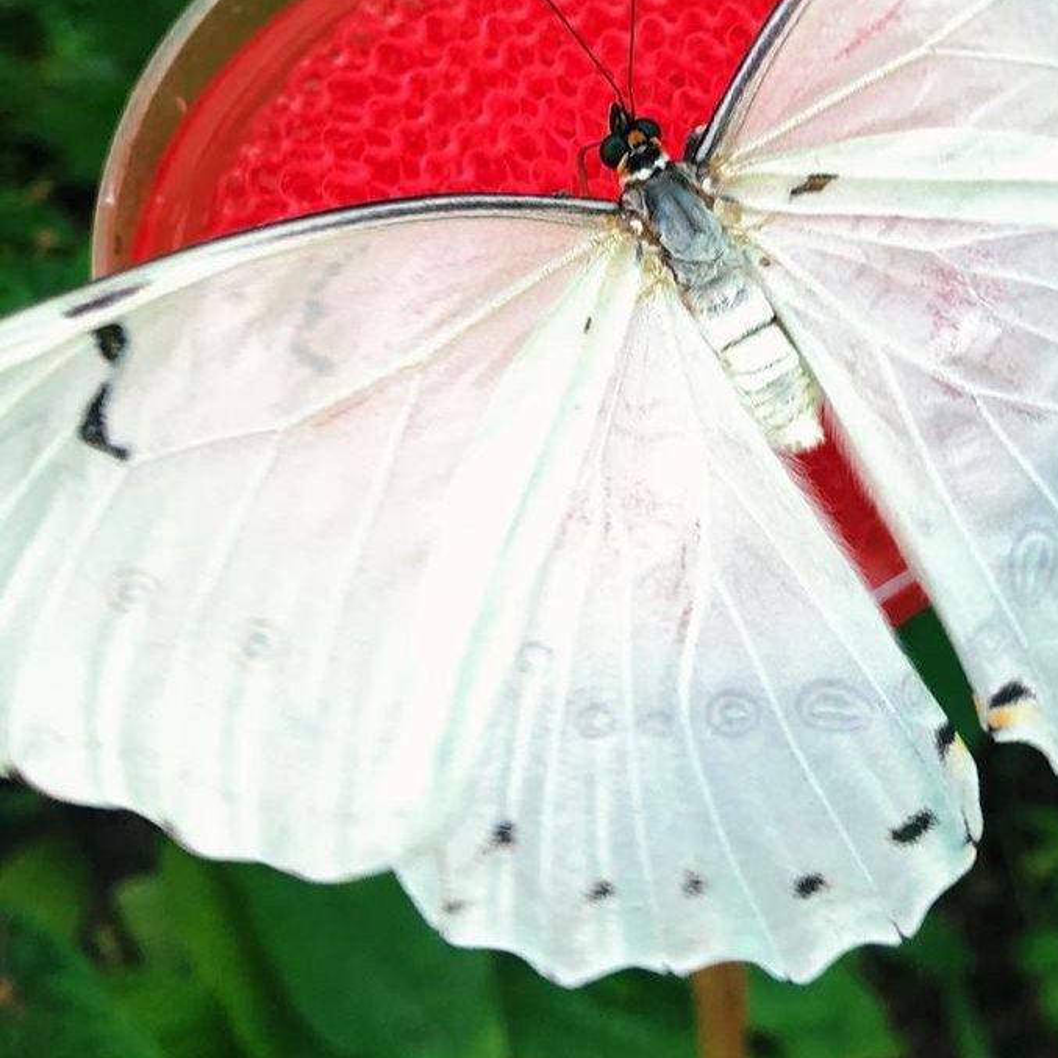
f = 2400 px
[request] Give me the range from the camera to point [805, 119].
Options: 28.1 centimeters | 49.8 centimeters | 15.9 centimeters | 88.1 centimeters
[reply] 28.1 centimeters
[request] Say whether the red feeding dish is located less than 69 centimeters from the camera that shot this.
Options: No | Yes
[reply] Yes
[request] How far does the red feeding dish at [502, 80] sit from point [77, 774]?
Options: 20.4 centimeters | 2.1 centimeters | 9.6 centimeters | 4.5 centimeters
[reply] 9.6 centimeters
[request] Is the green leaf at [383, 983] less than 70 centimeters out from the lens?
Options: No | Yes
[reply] Yes
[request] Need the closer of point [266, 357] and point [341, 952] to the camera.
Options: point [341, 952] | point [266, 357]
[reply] point [266, 357]
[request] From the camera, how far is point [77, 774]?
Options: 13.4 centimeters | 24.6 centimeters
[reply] 24.6 centimeters
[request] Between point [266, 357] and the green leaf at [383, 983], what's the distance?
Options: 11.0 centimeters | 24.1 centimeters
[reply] 11.0 centimeters
